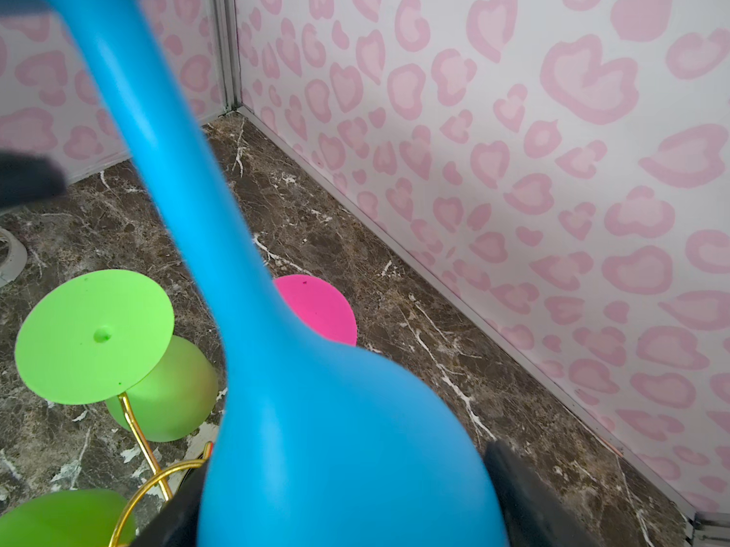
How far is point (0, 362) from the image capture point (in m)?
0.410

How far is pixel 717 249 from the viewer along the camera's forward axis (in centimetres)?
36.2

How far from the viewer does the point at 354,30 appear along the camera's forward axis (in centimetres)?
49.1

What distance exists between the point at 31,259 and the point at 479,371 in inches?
28.77

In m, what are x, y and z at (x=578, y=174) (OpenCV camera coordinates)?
(0.263, -0.114, 0.408)

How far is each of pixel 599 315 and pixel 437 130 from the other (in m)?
0.352

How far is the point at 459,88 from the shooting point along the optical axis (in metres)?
0.442

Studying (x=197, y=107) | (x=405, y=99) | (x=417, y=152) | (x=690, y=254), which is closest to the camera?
(x=690, y=254)

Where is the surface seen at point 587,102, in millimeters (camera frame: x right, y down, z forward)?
(246, -177, 366)

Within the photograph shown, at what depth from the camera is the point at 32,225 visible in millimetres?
501

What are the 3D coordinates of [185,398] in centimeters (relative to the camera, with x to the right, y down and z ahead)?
(-14.5, 9.5, 25.8)

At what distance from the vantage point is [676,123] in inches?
13.01

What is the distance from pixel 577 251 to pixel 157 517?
52.2 cm

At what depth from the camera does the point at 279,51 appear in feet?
1.984

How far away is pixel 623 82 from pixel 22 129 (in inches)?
32.90

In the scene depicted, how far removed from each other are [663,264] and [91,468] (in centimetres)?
73.2

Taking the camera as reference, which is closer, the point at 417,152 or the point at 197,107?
the point at 417,152

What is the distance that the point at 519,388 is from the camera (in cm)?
57.2

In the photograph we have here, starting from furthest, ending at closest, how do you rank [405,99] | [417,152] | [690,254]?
[417,152], [405,99], [690,254]

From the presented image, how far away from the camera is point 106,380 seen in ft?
0.560

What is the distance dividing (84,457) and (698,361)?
0.790 meters

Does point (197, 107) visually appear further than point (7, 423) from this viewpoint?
Yes

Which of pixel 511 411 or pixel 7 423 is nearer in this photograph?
pixel 7 423
